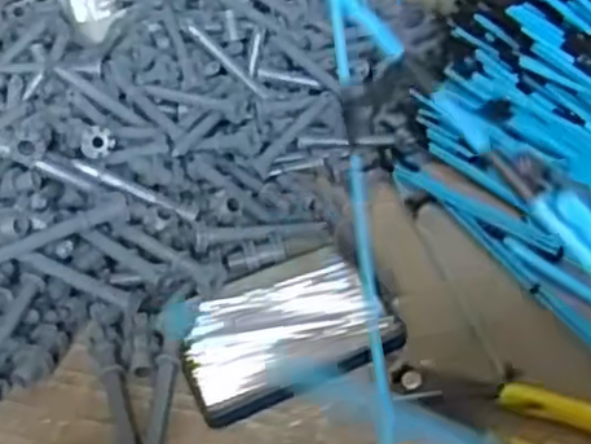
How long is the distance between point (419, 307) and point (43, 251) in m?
0.24

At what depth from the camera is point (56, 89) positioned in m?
0.66

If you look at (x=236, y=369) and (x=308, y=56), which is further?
(x=308, y=56)

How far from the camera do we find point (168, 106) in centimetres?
68.6

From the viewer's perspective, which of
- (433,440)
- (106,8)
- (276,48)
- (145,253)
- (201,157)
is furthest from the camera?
(106,8)

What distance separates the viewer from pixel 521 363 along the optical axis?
1.671 feet

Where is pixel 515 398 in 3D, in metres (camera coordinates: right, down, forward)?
(0.116, 0.092, 0.485)

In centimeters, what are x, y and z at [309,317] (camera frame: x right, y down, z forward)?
(0.8, 5.7, 54.7)

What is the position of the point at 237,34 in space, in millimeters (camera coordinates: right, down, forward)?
(-49, -156, 720)

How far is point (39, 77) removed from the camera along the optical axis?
2.164ft

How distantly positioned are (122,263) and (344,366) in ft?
0.53

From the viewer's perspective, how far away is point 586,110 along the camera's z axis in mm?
580

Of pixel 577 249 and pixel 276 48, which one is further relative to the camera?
pixel 276 48

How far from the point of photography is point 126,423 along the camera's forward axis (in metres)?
0.50

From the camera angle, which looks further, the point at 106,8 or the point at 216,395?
the point at 106,8

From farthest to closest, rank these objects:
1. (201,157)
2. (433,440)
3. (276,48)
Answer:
(276,48) → (201,157) → (433,440)

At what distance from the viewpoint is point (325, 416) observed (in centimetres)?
49.8

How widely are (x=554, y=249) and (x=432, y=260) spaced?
0.07 meters

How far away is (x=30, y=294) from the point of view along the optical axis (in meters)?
0.57

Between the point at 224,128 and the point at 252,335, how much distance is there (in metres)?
0.18

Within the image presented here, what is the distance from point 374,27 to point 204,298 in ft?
1.06

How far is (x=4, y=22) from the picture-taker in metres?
0.84

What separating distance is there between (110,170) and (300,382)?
21.5cm
